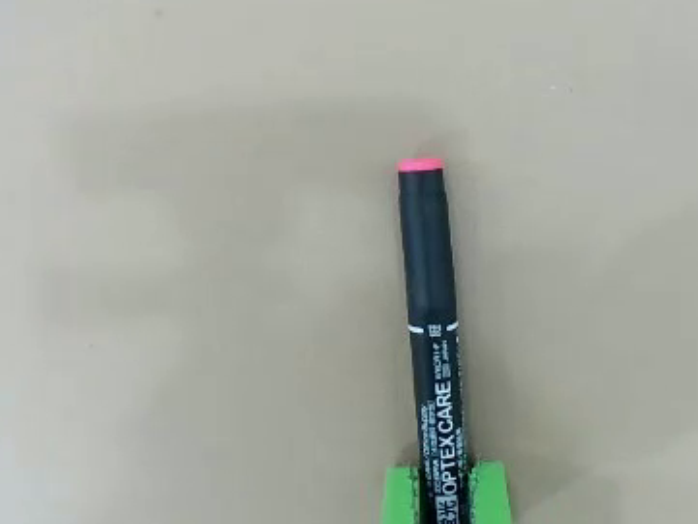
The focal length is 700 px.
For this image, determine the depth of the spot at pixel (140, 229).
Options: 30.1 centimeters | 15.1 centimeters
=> 15.1 centimeters
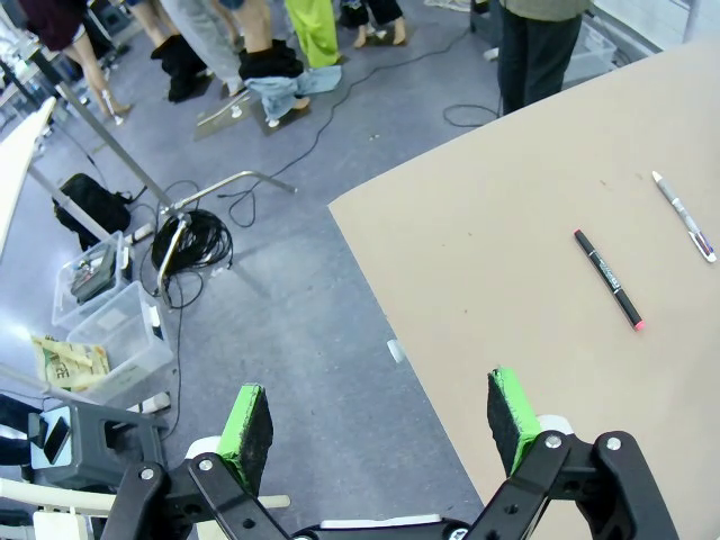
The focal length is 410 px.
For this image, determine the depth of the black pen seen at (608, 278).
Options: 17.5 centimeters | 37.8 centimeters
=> 37.8 centimeters
